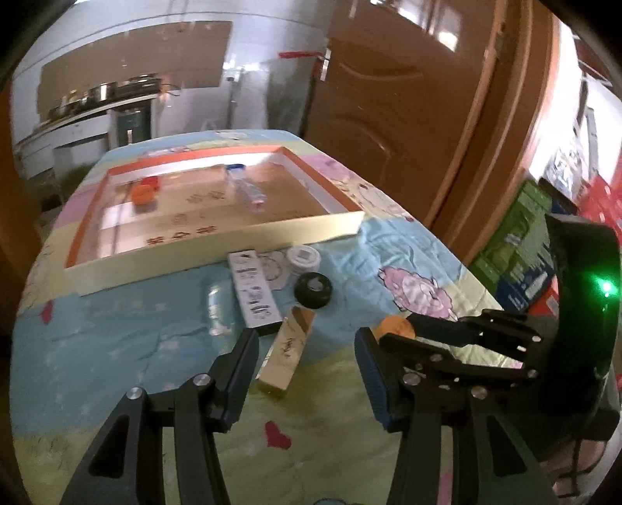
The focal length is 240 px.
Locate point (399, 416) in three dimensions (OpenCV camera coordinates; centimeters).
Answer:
(3.0, 4.7, 6.3)

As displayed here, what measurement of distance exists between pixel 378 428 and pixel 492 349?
103 millimetres

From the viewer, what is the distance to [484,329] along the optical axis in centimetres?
13.6

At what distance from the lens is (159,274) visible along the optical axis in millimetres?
174

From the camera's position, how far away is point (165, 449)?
0.290ft

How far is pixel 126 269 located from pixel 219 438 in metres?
0.143

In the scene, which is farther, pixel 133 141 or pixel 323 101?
pixel 133 141

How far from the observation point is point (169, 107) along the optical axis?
4.363 feet

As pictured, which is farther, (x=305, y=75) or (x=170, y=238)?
(x=305, y=75)

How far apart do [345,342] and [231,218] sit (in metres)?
0.172

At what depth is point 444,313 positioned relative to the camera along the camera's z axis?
20.8 centimetres

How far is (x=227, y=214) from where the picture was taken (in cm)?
24.7

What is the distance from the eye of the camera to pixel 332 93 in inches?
32.75

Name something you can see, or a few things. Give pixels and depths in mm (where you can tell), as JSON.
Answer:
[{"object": "shallow orange-rimmed cardboard tray", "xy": [218, 249], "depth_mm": 189}, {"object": "white round jar", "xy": [303, 259], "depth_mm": 205}, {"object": "black round lid", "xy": [313, 290], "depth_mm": 183}, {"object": "white printed box", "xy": [254, 292], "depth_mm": 173}, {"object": "brown door", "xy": [408, 117], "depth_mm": 546}, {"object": "blue cap", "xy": [235, 166]}]

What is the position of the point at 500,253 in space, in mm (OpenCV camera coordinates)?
(532, -51, 503)

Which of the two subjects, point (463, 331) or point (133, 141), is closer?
point (463, 331)

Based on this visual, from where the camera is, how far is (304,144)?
54.2 centimetres

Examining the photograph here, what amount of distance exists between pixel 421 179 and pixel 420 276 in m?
0.465
